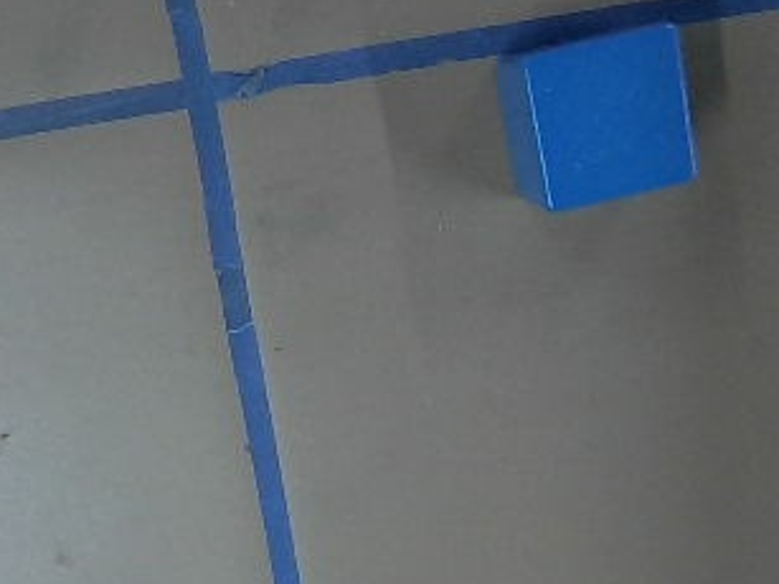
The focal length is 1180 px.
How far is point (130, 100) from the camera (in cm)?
40.7
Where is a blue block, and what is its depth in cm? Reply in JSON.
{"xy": [597, 110], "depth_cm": 36.9}
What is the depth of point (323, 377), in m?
0.439
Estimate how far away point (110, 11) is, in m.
0.399
